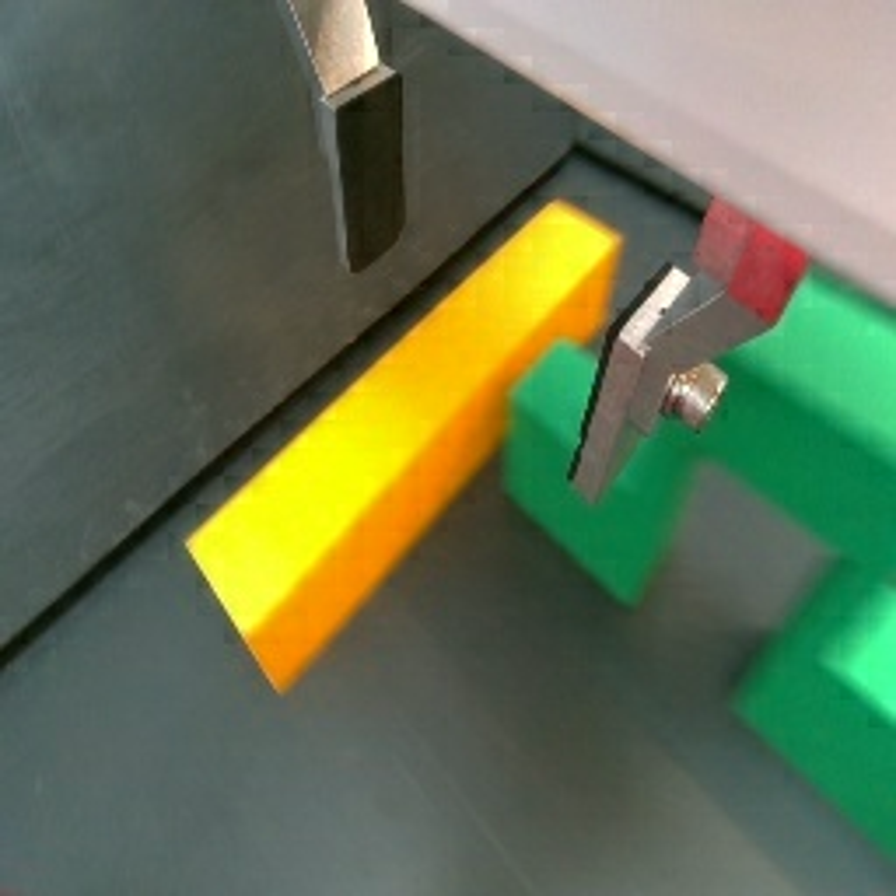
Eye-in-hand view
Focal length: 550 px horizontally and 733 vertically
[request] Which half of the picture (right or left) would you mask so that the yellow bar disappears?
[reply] left
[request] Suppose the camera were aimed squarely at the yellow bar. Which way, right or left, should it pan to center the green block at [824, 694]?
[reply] right
